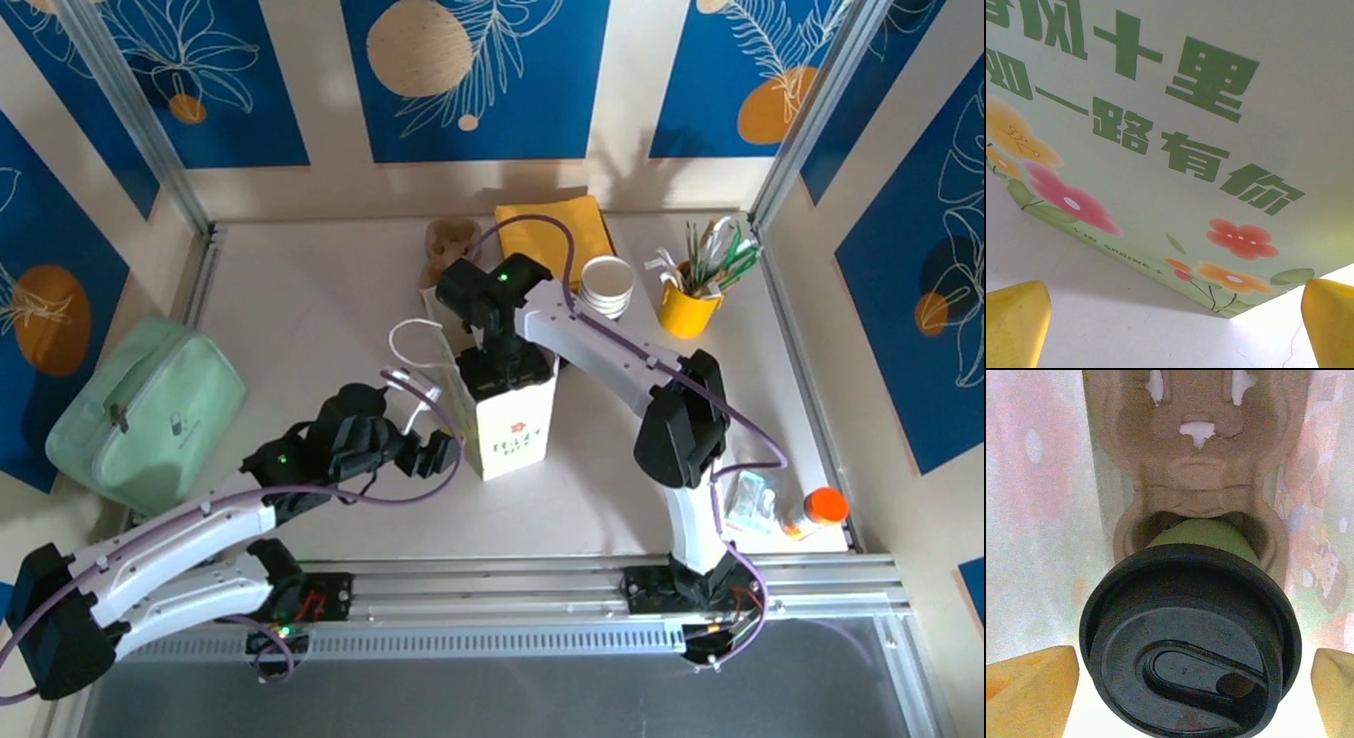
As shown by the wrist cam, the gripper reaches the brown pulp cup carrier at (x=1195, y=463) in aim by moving up.
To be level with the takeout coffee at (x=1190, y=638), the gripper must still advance 0.011 m.
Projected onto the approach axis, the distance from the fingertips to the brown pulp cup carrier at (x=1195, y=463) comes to 0.104 m.
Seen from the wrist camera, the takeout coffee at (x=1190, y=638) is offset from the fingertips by 0.002 m left.
